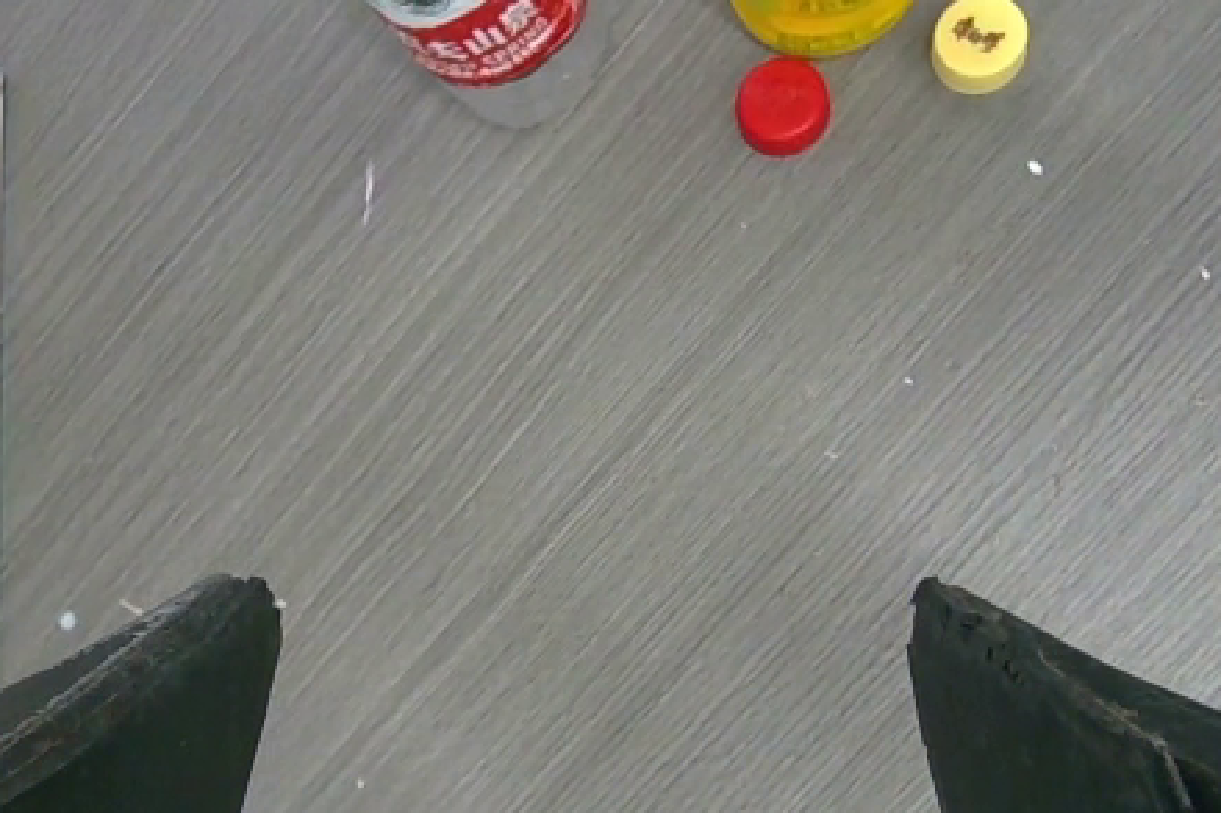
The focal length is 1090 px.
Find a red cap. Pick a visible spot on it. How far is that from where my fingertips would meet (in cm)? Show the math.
Where the fingertips would meet: pixel (591, 605), depth ≈ 14.9 cm
Red cap: pixel (783, 98), depth ≈ 36.3 cm
Forward = object depth - fingertip depth = 36.3 - 14.9 = 21.4 cm
Right of the fingertips ≈ 5.9 cm
Down from the fingertips ≈ -14.3 cm
Total distance = sqrt(forward^2 + right^2 + down^2) = sqrt(21.4^2 + 5.9^2 + (-14.3)^2) = 26.4 cm
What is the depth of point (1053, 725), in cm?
10.3
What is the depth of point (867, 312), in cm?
36.0
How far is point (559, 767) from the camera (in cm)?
37.1
